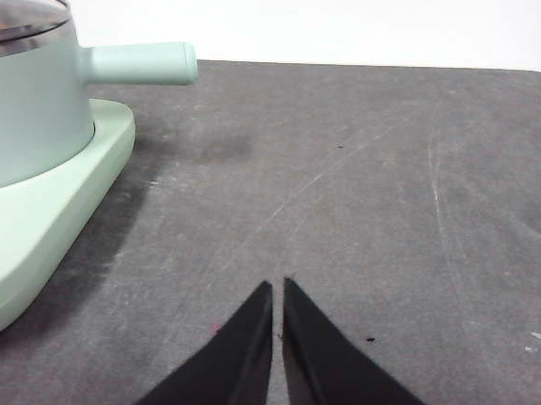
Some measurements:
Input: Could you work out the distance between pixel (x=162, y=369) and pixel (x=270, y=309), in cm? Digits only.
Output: 15.0
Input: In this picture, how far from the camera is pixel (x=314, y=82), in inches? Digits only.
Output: 24.0
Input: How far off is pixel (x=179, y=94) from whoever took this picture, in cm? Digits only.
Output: 56.0
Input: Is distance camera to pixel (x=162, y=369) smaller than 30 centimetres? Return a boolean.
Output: true
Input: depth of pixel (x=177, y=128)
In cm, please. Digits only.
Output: 47.5
